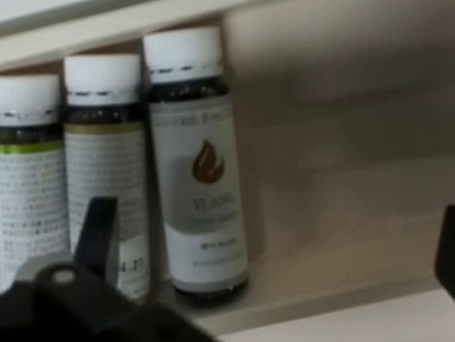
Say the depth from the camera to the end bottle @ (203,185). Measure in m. 0.172 m
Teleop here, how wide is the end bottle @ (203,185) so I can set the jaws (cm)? 2.4 cm
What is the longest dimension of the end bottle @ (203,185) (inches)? 3.1 in
